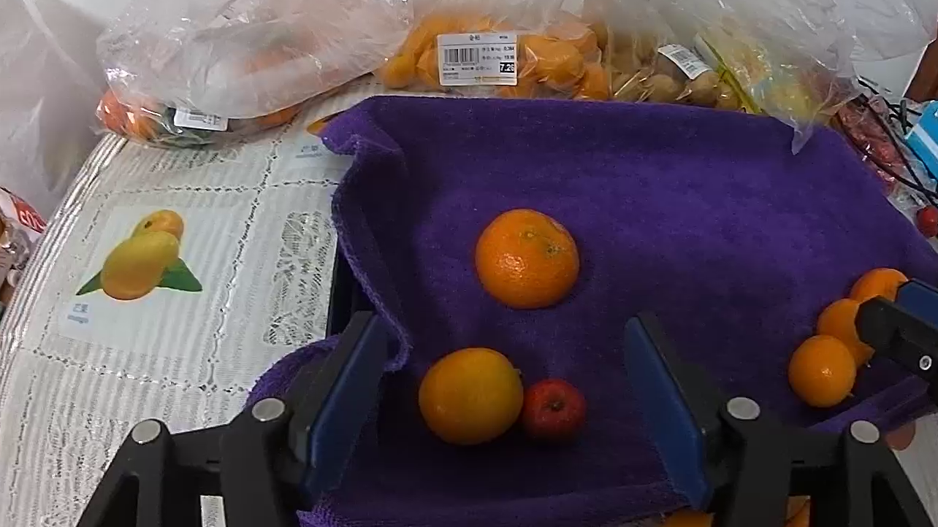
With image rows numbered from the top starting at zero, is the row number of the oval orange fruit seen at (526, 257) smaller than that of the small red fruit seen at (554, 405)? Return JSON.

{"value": "yes"}

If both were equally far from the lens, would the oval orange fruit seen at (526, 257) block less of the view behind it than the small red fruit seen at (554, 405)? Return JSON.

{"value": "no"}

